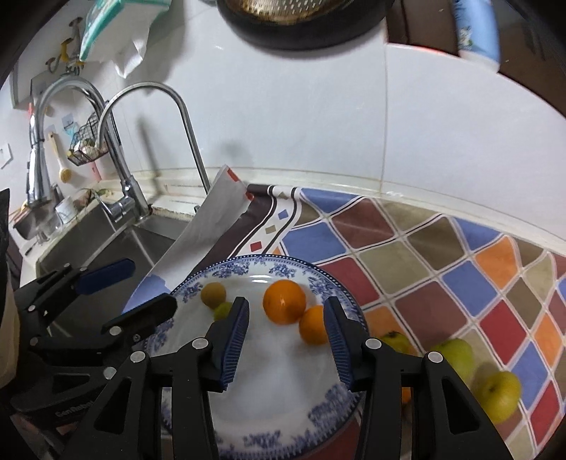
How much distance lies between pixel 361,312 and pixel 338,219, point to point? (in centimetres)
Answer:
15.2 centimeters
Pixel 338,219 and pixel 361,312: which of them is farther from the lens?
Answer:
pixel 338,219
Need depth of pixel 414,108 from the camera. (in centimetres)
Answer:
18.6 centimeters
